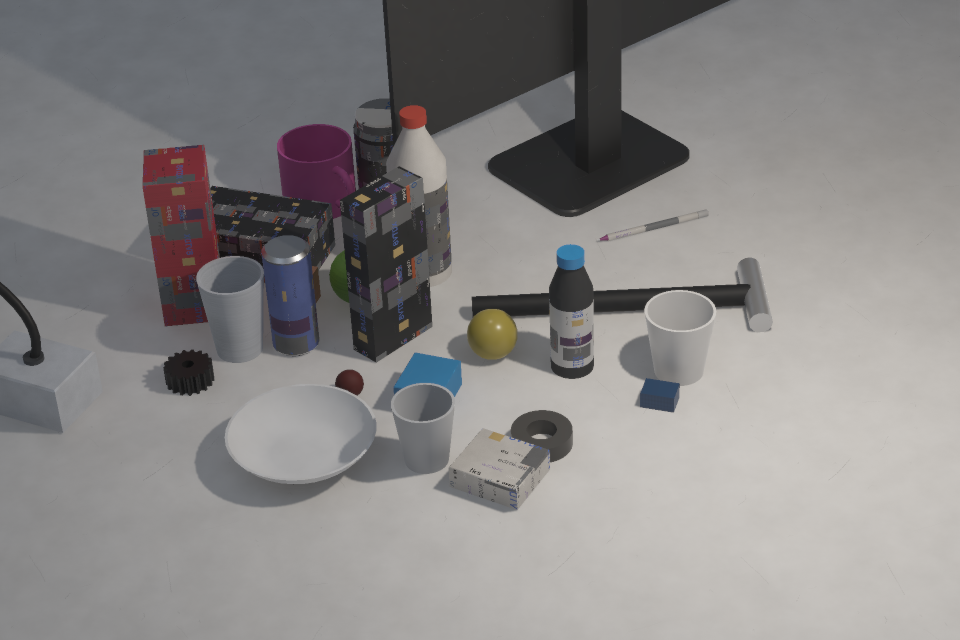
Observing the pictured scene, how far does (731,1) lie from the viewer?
297.6 cm

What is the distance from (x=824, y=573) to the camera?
201.8 centimetres

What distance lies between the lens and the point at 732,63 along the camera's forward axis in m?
2.831

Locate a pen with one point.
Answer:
(654, 225)

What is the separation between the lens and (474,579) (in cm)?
203.1

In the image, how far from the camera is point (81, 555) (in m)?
2.081

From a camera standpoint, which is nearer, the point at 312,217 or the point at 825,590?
the point at 825,590

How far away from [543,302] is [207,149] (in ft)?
1.913

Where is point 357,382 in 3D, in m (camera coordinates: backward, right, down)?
(-2.252, -0.133, 0.068)

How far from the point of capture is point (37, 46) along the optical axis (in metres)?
2.947

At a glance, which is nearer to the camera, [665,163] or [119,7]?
[665,163]

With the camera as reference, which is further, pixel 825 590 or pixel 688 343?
pixel 688 343

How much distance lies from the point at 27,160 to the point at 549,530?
994mm

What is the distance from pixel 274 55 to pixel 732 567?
119.0cm

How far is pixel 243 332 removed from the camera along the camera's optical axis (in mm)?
2300

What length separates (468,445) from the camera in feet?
7.063

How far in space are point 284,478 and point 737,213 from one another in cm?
72.5

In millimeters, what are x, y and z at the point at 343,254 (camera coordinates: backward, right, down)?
(-2387, -157, -75)
